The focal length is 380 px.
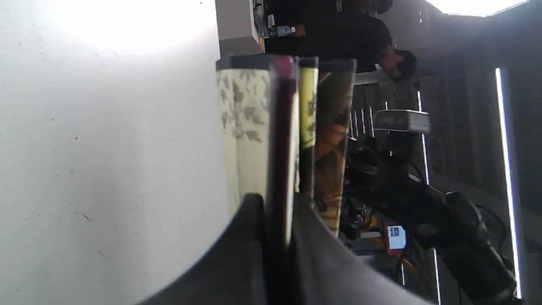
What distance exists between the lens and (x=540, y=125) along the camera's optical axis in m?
3.430

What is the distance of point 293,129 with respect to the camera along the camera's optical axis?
3.34 inches

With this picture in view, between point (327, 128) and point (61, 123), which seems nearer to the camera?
point (327, 128)

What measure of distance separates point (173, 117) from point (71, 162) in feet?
0.611

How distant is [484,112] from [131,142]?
4.486 meters

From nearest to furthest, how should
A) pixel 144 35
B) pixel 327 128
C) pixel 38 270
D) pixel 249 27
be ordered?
pixel 327 128, pixel 38 270, pixel 144 35, pixel 249 27

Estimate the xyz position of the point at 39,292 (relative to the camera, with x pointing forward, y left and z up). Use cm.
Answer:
(21.4, 12.7, -9.1)

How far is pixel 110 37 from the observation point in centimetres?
32.1

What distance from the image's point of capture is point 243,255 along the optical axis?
8.0cm

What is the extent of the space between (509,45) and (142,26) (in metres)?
4.189

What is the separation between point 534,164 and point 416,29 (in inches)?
91.26

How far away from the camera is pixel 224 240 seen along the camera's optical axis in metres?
0.087

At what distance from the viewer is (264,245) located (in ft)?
0.297

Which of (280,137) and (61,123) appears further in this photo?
(61,123)

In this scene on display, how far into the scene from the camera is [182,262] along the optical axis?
16.38 inches

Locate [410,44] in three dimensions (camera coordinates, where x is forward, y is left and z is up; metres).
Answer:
(5.229, -1.968, 1.165)

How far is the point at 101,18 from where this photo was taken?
31.1 centimetres

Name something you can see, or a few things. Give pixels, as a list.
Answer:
- person [339, 29]
